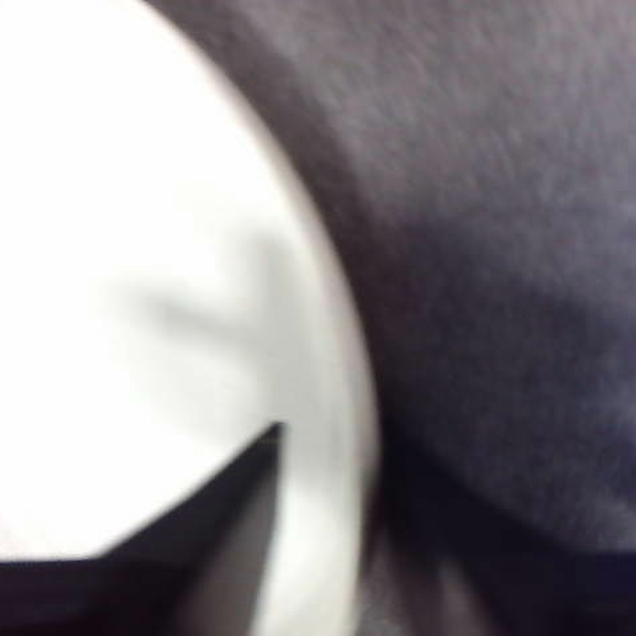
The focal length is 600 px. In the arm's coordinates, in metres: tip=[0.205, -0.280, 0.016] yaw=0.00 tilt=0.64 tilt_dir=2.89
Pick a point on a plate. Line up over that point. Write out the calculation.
Plate: at (96, 264)
Going straight down, the gripper lands at: (330, 440)
Error right in the image: about -0.077 m
Error up in the image: about 0.034 m
Image right, in the arm's axes = (cos(yaw), sin(yaw)) = (cos(0.00), sin(0.00)) = (1.000, 0.000)
Image up, in the arm's axes = (-sin(yaw), cos(yaw)) = (0.000, 1.000)
Move = error right * image right + error up * image up = -0.077 * (1.000, 0.000) + 0.034 * (0.000, 1.000) = (-0.077, 0.034) m
New position = tip + move = (0.205, -0.280) + (-0.077, 0.034) = (0.128, -0.246) m
Length of the move = sqrt((-0.077)^2 + 0.034^2) = 0.084 m
Lined up to begin with (within 0.02 m)? 0.084 >= 0.02, so no
